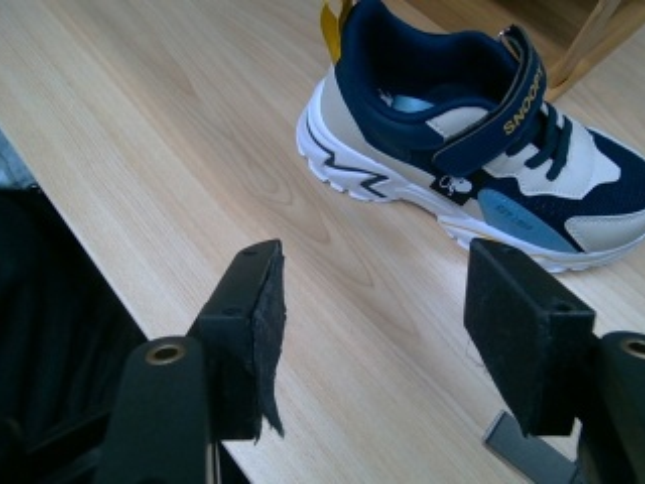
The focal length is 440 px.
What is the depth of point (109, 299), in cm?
32.5
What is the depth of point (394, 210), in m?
0.284
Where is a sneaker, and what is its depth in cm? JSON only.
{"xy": [430, 130], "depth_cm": 21.3}
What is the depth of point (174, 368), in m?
0.066
